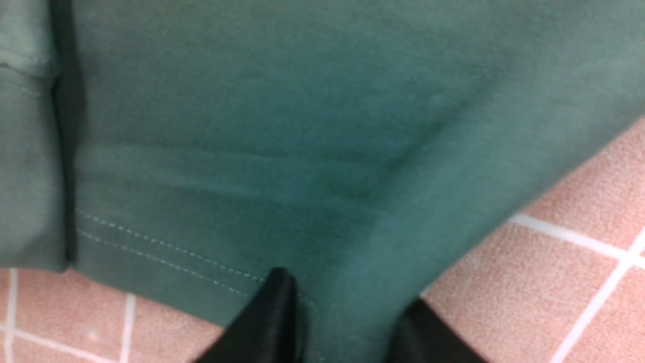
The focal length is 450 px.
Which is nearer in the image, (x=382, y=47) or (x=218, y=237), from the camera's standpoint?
(x=382, y=47)

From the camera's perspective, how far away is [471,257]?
0.111 metres

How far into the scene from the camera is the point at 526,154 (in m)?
0.090

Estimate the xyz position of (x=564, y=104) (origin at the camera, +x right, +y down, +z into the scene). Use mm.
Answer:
(45, -16, 86)

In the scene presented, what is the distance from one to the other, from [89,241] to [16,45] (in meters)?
0.051

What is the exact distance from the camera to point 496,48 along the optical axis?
0.294 ft

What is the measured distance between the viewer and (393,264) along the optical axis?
0.099m

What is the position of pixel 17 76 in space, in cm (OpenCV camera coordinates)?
(-6.9, -2.5, 10.2)

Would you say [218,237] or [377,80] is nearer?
[377,80]

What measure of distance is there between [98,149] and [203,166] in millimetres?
26

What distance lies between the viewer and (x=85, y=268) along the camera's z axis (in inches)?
5.01

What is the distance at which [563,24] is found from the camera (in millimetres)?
86

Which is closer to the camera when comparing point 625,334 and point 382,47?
point 382,47

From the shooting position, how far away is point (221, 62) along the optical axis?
9.9 cm

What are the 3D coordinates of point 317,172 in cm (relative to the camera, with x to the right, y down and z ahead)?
(-0.2, -0.3, 10.6)

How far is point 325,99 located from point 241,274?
0.052 m

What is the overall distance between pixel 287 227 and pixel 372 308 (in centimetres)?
3.0

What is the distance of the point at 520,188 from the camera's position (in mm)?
93

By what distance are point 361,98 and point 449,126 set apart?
2.0 centimetres

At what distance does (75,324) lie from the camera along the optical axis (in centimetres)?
14.0

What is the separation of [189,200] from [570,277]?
3.73 inches
